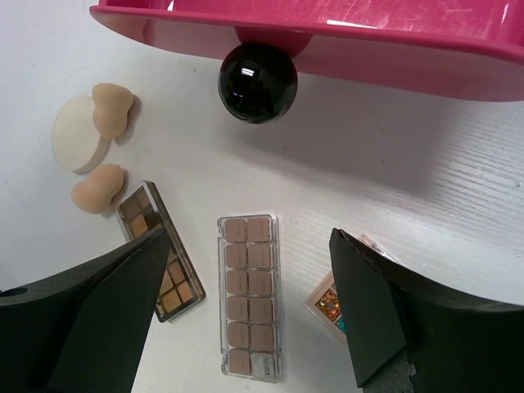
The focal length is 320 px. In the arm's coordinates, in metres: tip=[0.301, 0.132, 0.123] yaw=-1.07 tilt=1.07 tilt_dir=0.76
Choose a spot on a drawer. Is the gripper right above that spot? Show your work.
Drawer: at (327, 32)
Going straight down, the gripper lands at: (314, 239)
Gap right in the image ~ 0.051 m
Gap up in the image ~ 0.054 m
Image right, in the arm's axes = (cos(yaw), sin(yaw)) = (cos(-1.07), sin(-1.07)) = (0.480, -0.877)
Image up, in the arm's axes = (-sin(yaw), cos(yaw)) = (0.877, 0.480)
Move = gap right * image right + gap up * image up = 0.051 * (0.480, -0.877) + 0.054 * (0.877, 0.480) = (0.072, -0.019) m
New position = tip + move = (0.301, 0.132) + (0.072, -0.019) = (0.373, 0.113) m
Distance to move = sqrt(0.072**2 + (-0.019)**2) = 0.074 m
Lined up (within 0.02 m)? 0.074 >= 0.02, so no
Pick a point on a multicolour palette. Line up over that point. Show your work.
Multicolour palette: at (327, 302)
Going straight down, the gripper lands at: (314, 239)
Gap right in the image ~ 0.009 m
Gap up in the image ~ -0.046 m
Image right, in the arm's axes = (cos(yaw), sin(yaw)) = (cos(-1.07), sin(-1.07)) = (0.480, -0.877)
Image up, in the arm's axes = (-sin(yaw), cos(yaw)) = (0.877, 0.480)
Move = gap right * image right + gap up * image up = 0.009 * (0.480, -0.877) + (-0.046) * (0.877, 0.480) = (-0.036, -0.030) m
New position = tip + move = (0.301, 0.132) + (-0.036, -0.030) = (0.265, 0.102) m
Distance to move = sqrt((-0.036)**2 + (-0.030)**2) = 0.047 m
Already lined up (within 0.02 m)? 0.047 >= 0.02, so no
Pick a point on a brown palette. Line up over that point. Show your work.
Brown palette: at (142, 215)
Going straight down, the gripper lands at: (314, 239)
Gap right in the image ~ -0.173 m
Gap up in the image ~ 0.023 m
Image right, in the arm's axes = (cos(yaw), sin(yaw)) = (cos(-1.07), sin(-1.07)) = (0.480, -0.877)
Image up, in the arm's axes = (-sin(yaw), cos(yaw)) = (0.877, 0.480)
Move = gap right * image right + gap up * image up = -0.173 * (0.480, -0.877) + 0.023 * (0.877, 0.480) = (-0.063, 0.163) m
New position = tip + move = (0.301, 0.132) + (-0.063, 0.163) = (0.238, 0.295) m
Distance to move = sqrt((-0.063)**2 + 0.163**2) = 0.175 m
Already lined up (within 0.02 m)? 0.175 >= 0.02, so no
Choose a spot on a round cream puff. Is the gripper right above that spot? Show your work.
Round cream puff: at (72, 135)
Going straight down, the gripper lands at: (314, 239)
Gap right in the image ~ -0.279 m
Gap up in the image ~ 0.116 m
Image right, in the arm's axes = (cos(yaw), sin(yaw)) = (cos(-1.07), sin(-1.07)) = (0.480, -0.877)
Image up, in the arm's axes = (-sin(yaw), cos(yaw)) = (0.877, 0.480)
Move = gap right * image right + gap up * image up = -0.279 * (0.480, -0.877) + 0.116 * (0.877, 0.480) = (-0.032, 0.300) m
New position = tip + move = (0.301, 0.132) + (-0.032, 0.300) = (0.269, 0.432) m
Distance to move = sqrt((-0.032)**2 + 0.300**2) = 0.302 m
Lined up (within 0.02 m)? 0.302 >= 0.02, so no
